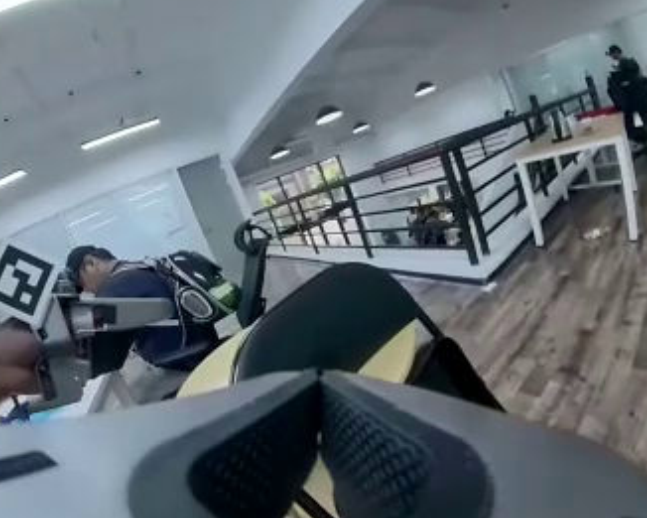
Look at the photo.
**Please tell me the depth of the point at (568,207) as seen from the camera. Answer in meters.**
Estimated at 2.390 meters.

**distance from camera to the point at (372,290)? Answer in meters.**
Maybe 0.605 meters.

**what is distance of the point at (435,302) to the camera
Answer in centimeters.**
Its depth is about 201.3 centimeters.

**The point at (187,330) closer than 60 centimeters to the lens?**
nope

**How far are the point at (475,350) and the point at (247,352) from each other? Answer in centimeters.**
Looks like 137.6 centimeters.

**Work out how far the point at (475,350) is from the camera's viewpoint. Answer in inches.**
It's roughly 56.1 inches from the lens.

